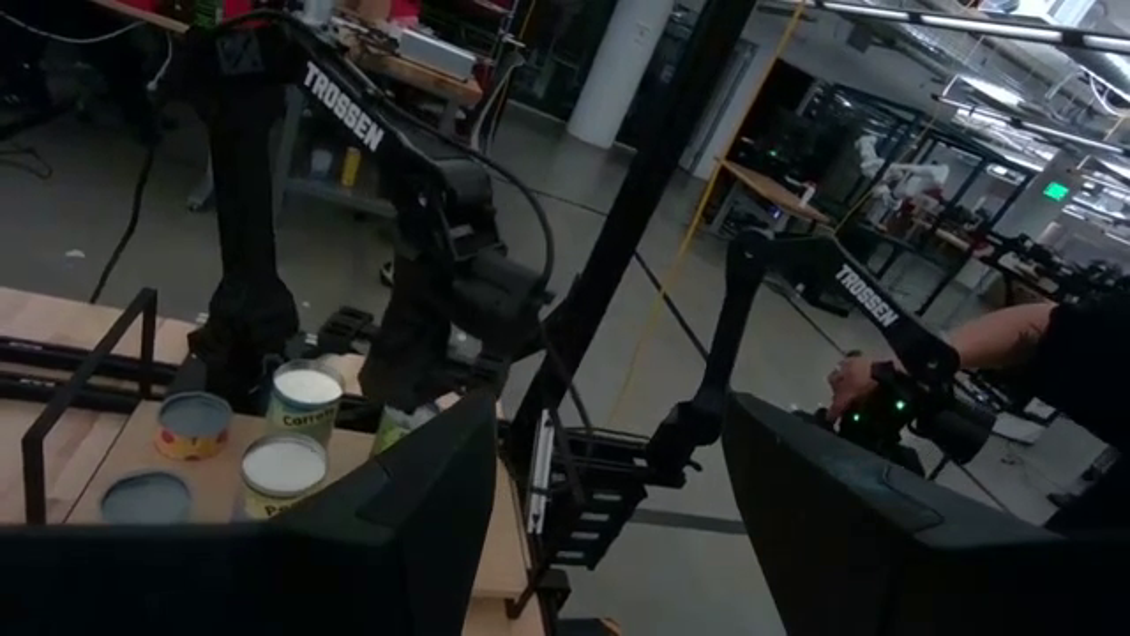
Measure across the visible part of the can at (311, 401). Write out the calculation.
Real size ~ 6.1 cm
Opposite edges: (273, 391), (338, 408)
Size in the image = sqrt((338 - 273)**2 + (408 - 391)**2) = 67 px
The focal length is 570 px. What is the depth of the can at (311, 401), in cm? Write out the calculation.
Distance = focal length * real size / size in the image = 570 * 6.1 / 67 = 51.9 cm
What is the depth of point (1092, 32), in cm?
320.4
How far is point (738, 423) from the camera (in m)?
0.099
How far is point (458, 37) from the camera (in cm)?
314.9
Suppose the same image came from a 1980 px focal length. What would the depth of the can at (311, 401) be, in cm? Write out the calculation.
Distance = focal length * real size / size in the image = 1980 * 6.1 / 67 = 180.3 cm
